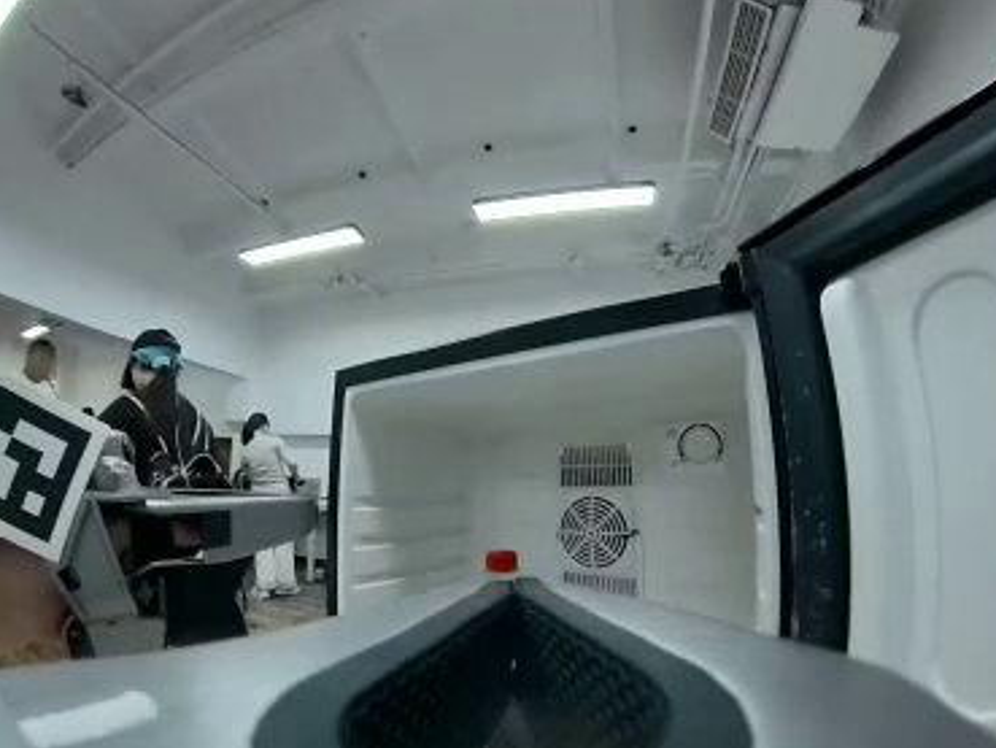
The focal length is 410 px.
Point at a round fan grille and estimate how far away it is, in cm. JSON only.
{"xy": [595, 533], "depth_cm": 43.4}
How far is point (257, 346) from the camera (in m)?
4.67
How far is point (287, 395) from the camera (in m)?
4.58
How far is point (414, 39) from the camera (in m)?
1.99
